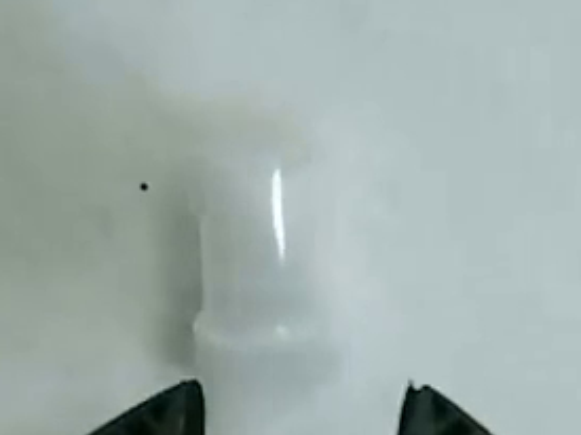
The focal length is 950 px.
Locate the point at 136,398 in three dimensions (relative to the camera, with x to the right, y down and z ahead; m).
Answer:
(-0.026, 0.030, 0.156)

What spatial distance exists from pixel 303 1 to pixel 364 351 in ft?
0.183

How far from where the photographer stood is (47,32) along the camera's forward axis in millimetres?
142

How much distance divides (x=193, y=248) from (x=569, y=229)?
2.32 inches

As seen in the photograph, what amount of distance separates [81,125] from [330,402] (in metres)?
0.060

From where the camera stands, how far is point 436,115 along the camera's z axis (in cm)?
14.6

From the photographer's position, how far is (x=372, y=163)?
5.81 inches

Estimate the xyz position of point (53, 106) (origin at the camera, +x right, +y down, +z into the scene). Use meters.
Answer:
(-0.035, -0.016, 0.144)

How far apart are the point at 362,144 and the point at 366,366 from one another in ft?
0.120

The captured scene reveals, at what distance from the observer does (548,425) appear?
160 millimetres

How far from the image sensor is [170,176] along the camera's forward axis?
14.7cm

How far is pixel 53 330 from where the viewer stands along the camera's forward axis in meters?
0.153

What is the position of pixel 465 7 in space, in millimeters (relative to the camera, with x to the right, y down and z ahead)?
(25, -30, 142)

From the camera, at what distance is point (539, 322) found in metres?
0.155

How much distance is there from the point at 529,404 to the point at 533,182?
0.038m

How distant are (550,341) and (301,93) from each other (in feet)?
0.188

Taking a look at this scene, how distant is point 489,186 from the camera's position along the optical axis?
0.149 metres

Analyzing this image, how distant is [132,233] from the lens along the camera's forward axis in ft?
0.490
